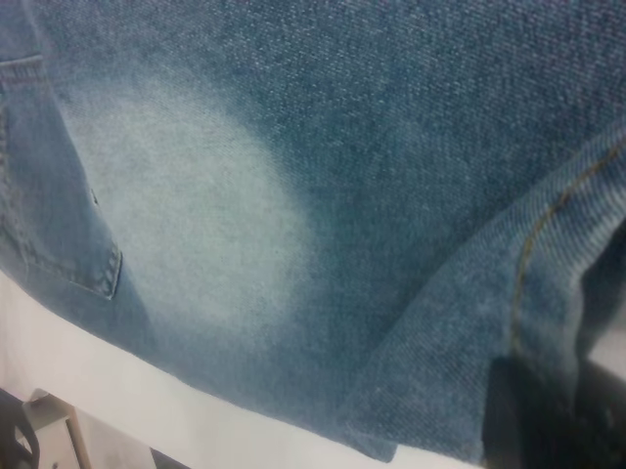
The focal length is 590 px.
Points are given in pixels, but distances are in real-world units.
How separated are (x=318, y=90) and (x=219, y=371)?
12.6 centimetres

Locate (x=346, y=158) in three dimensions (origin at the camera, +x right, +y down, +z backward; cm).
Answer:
(1.1, -2.4, -17.3)

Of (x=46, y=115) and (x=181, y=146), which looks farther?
(x=46, y=115)

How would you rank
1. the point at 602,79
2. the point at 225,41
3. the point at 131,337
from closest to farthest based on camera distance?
the point at 602,79
the point at 225,41
the point at 131,337

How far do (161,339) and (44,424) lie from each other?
14.160 feet

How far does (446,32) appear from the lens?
0.146m

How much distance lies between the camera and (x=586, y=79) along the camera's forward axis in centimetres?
12.9

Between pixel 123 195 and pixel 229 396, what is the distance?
9.3 cm

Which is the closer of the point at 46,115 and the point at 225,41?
the point at 225,41

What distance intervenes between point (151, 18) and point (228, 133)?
46mm

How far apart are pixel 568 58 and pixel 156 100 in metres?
0.136

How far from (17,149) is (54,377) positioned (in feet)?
0.592

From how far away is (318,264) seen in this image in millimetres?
189

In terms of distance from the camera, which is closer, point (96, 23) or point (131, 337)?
point (96, 23)

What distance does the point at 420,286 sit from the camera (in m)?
0.171

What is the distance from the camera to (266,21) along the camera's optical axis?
17.2 cm

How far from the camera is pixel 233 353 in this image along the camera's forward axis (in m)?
0.231

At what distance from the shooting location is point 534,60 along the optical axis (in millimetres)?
135

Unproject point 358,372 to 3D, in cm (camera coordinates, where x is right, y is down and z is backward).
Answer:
(1.6, 4.2, -19.0)

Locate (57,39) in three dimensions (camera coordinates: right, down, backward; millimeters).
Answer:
(-98, -78, -233)

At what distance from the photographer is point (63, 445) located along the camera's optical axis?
13.450ft

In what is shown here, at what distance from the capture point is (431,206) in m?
0.163

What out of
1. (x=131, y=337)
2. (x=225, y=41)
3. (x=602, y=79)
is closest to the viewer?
(x=602, y=79)
